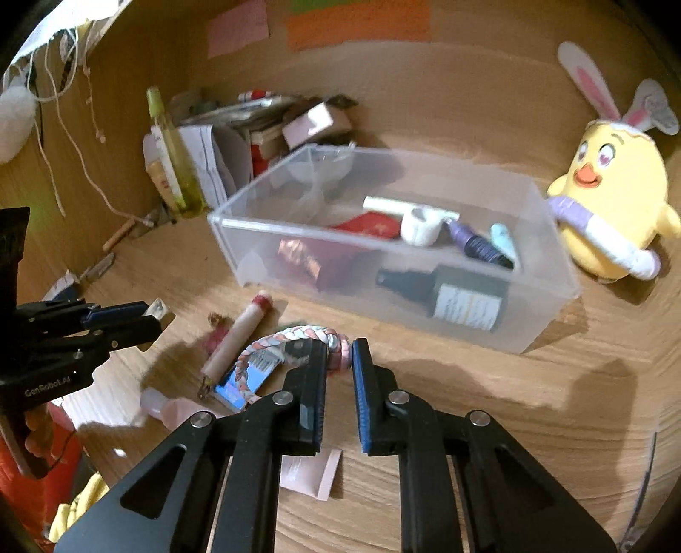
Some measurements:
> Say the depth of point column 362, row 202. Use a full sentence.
Relative to the camera, point column 362, row 202 sits at a depth of 303 mm.
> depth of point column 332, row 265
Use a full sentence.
Point column 332, row 265 has a depth from the camera of 171 mm.
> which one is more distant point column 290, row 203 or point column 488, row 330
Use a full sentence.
Of point column 290, row 203 and point column 488, row 330, the camera is farther from point column 290, row 203.
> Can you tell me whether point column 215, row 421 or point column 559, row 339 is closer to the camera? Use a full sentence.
Between point column 215, row 421 and point column 559, row 339, the lens is nearest to point column 215, row 421.
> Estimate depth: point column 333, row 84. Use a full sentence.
Looking through the camera, point column 333, row 84 is about 300 mm away.
